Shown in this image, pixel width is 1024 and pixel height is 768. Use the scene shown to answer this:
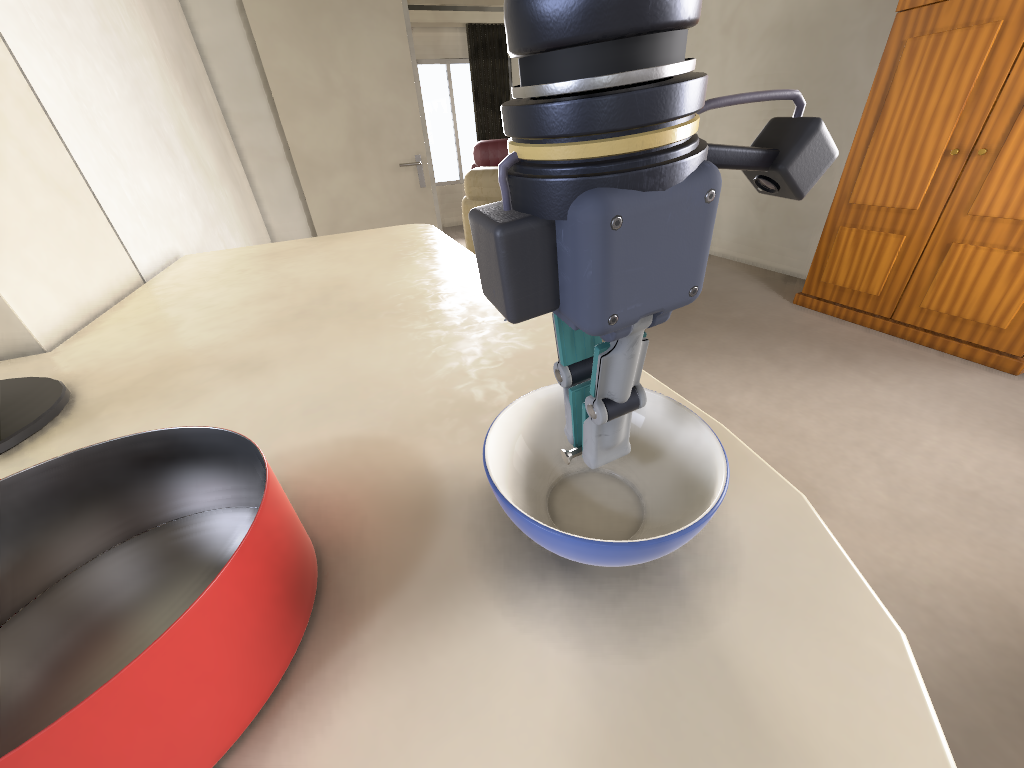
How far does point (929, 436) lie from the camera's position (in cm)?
160.1

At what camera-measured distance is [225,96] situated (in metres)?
2.195

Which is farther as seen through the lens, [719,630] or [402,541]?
[402,541]

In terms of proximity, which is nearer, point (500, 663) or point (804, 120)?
point (804, 120)

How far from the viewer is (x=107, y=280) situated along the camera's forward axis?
82.3cm

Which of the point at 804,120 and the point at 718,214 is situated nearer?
the point at 804,120

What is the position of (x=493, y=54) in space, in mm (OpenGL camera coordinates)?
(-253, 4509, -5326)

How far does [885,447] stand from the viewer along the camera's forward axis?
5.139ft

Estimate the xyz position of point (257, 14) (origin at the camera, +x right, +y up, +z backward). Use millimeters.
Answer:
(-1352, 1963, -2068)

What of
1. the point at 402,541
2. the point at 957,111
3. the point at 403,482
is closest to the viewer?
the point at 402,541

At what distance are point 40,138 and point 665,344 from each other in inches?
99.12

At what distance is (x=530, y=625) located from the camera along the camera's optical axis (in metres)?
0.223

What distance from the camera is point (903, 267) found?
2205 millimetres

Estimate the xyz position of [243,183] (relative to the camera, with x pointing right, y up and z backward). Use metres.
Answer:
(-1.565, 1.169, -2.269)

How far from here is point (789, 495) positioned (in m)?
0.287

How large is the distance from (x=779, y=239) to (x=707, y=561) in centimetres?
398.9

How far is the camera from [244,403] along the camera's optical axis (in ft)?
1.463

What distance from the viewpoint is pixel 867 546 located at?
1.217 m

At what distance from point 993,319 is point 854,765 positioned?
289.0 centimetres

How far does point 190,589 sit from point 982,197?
3109 mm

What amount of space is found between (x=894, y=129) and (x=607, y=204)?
311.4cm

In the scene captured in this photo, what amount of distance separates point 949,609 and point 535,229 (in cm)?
163.3

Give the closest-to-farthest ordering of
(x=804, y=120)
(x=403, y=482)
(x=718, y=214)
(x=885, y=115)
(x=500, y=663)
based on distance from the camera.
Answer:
1. (x=804, y=120)
2. (x=500, y=663)
3. (x=403, y=482)
4. (x=885, y=115)
5. (x=718, y=214)
